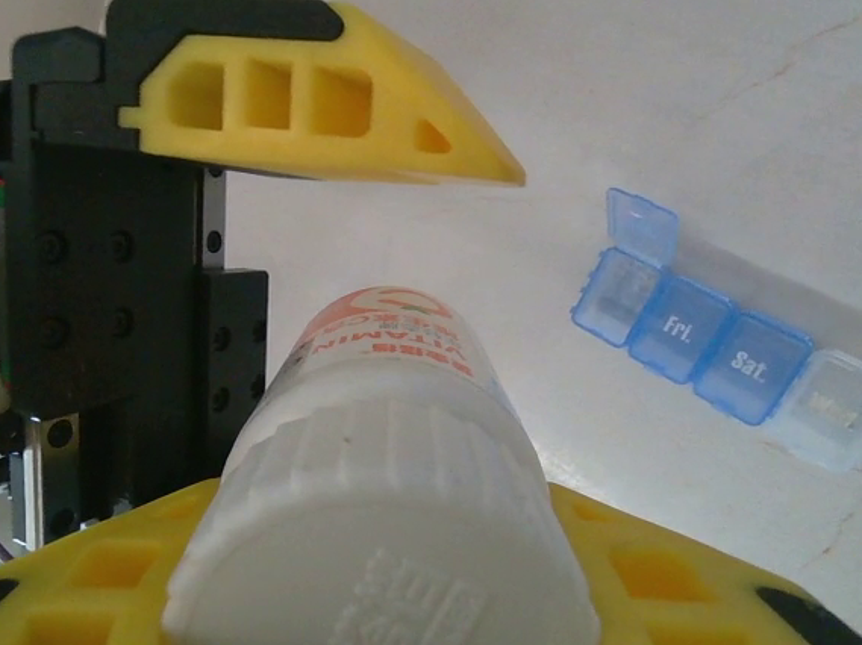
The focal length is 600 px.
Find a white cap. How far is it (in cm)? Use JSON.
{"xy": [382, 536], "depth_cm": 4.8}
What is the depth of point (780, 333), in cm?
22.0
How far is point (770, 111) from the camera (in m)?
0.235
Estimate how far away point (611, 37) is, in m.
0.272
